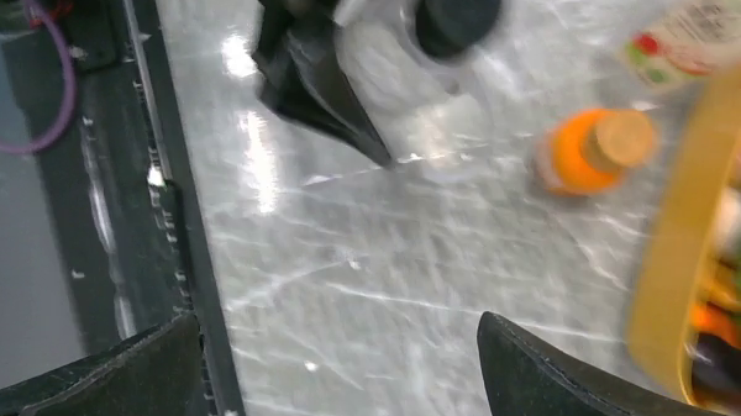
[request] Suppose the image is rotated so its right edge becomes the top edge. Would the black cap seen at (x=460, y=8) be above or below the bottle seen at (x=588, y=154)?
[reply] below
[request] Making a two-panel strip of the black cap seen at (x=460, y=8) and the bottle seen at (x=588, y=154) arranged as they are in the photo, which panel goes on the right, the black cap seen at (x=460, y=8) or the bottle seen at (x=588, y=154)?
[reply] the bottle
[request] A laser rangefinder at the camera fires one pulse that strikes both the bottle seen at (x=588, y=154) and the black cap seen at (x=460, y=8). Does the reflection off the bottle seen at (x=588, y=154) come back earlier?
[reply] no
